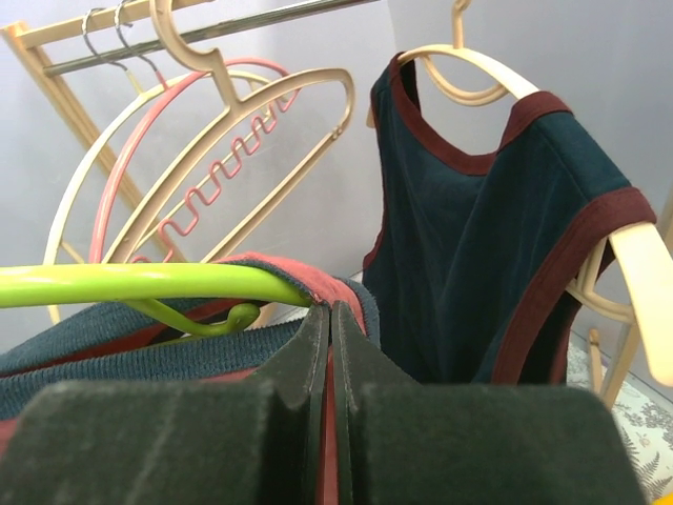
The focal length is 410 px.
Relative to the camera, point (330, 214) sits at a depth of 83.8 centimetres.
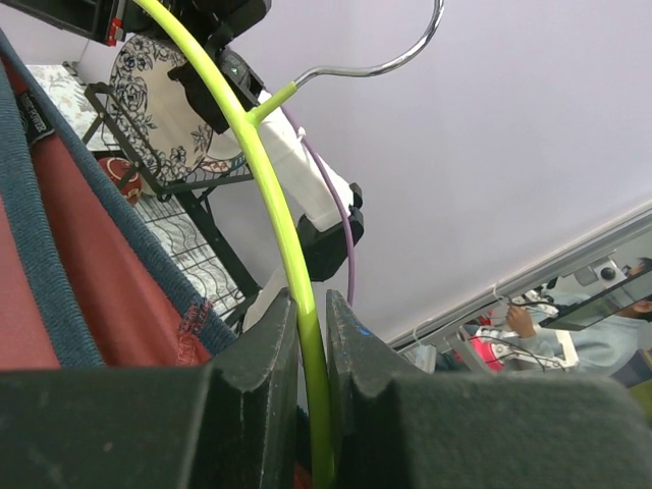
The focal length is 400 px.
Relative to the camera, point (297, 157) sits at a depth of 46.9 centimetres.
